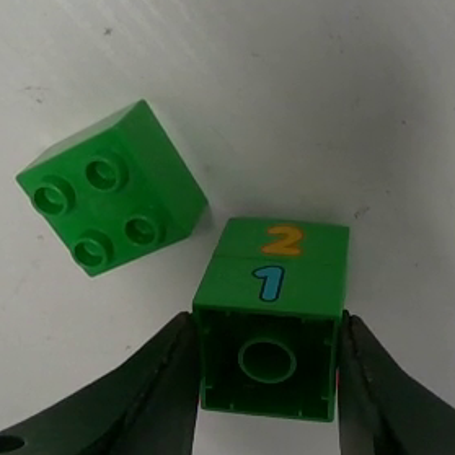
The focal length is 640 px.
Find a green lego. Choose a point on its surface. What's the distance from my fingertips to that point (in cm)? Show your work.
Where the fingertips would meet: pixel (270, 327), depth: about 14.9 cm
Green lego: pixel (118, 193), depth: about 15.0 cm
Ahead = object depth - fingertip depth = 15.0 - 14.9 = 0.1 cm
Right of the fingertips: about -3.6 cm
Down from the fingertips: about -3.1 cm
Distance = sqrt(ahead^2 + right^2 + down^2) = sqrt(0.1^2 + (-3.6)^2 + (-3.1)^2) = 4.8 cm
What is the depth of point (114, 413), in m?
0.09
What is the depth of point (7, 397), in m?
0.22
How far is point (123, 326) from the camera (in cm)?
19.7
